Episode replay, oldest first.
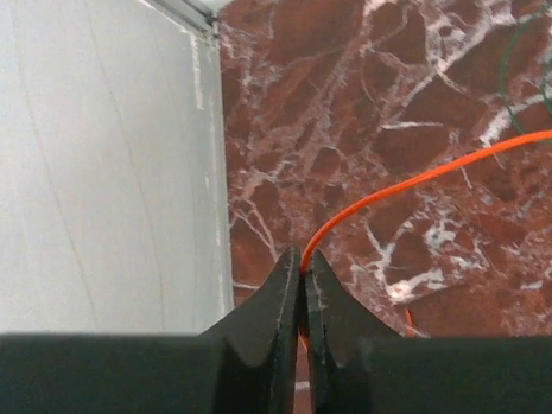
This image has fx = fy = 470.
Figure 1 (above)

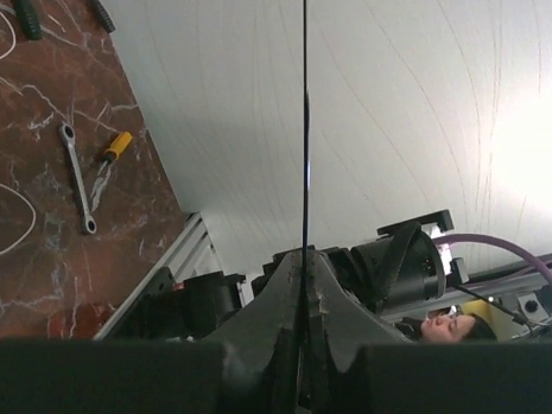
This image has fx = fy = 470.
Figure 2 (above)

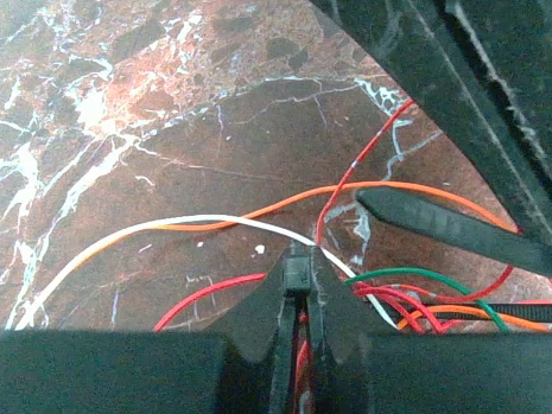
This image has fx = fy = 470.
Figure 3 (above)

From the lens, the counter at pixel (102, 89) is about 237 mm away.
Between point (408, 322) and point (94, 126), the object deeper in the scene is point (94, 126).
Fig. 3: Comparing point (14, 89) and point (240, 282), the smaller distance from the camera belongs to point (240, 282).
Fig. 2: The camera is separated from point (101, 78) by 700 mm.
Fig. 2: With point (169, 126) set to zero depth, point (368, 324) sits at -779 mm.
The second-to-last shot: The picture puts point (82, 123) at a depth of 623 mm.
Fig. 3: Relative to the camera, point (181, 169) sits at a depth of 200 mm.
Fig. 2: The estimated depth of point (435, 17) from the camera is 739 mm.
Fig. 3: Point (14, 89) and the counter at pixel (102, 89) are 58 mm apart.
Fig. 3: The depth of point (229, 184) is 189 mm.
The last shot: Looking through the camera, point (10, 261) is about 203 mm away.
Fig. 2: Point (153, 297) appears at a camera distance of 630 mm.
